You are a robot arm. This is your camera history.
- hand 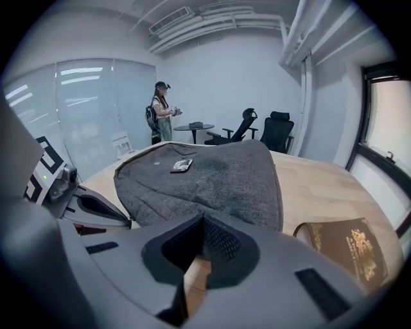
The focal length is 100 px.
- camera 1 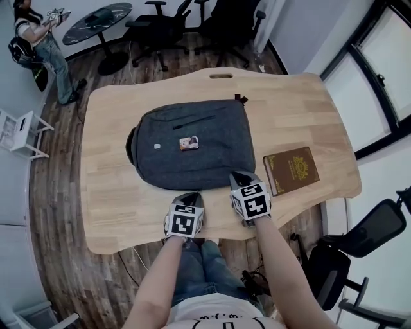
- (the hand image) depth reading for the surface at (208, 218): 0.3 feet
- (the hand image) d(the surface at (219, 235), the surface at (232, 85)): 7.1 feet
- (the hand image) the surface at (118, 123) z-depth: 4.5 feet
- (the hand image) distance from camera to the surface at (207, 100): 5.8 feet
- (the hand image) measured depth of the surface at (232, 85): 4.8 feet
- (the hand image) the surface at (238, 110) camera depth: 5.4 feet
